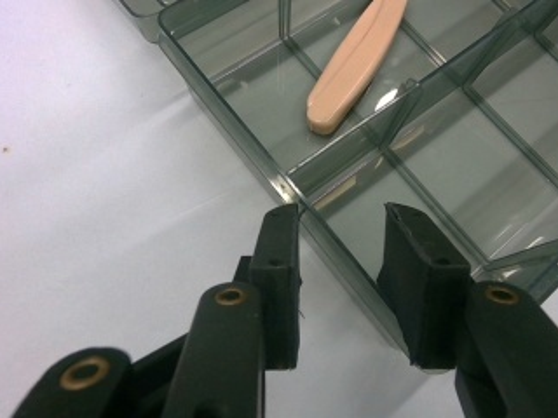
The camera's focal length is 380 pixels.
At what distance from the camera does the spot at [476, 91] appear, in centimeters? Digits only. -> 15.5
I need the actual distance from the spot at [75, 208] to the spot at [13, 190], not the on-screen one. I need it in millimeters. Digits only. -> 24
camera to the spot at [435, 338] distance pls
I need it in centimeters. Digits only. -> 7.1
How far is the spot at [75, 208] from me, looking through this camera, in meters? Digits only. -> 0.143
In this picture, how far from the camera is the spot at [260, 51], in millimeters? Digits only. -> 160
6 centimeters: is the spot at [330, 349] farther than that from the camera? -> Yes.
